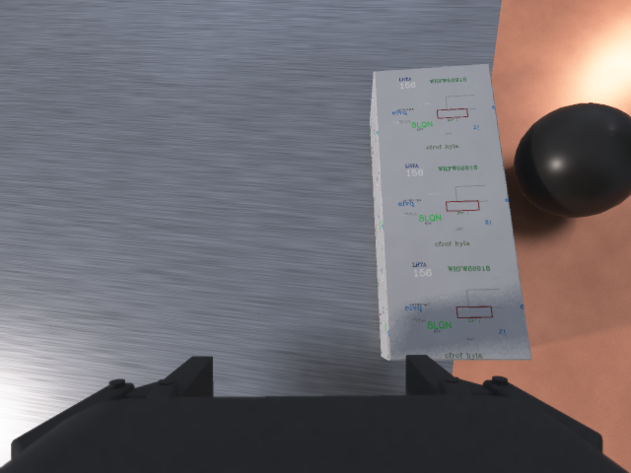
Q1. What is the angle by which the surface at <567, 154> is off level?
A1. About 37 deg

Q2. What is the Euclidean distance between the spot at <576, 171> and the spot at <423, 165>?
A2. About 7.9 cm

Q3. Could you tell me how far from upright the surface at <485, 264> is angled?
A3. About 90 deg

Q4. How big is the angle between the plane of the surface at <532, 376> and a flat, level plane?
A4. About 0 deg

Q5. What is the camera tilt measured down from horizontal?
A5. About 74 deg

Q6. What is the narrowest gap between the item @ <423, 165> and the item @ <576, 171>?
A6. About 1.8 cm

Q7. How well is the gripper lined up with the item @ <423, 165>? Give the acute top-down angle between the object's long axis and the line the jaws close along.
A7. About 90 deg

